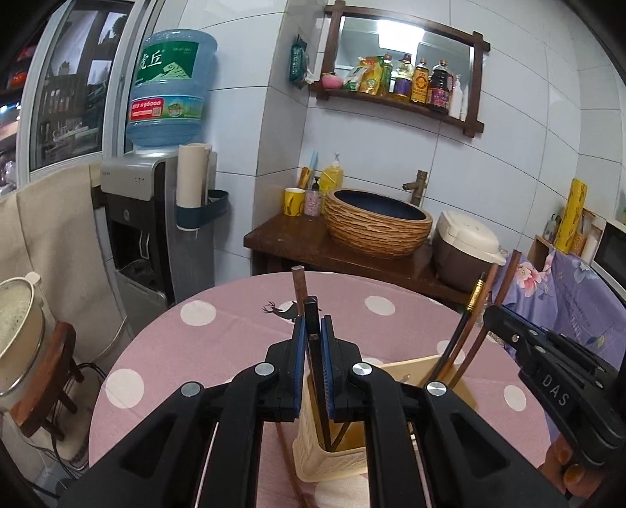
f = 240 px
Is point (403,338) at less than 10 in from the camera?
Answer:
Nope
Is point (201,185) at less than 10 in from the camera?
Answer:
Nope
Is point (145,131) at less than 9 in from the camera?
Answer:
Nope
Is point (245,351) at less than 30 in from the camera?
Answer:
Yep
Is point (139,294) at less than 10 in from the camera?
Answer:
Nope
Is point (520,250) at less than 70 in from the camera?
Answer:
Yep
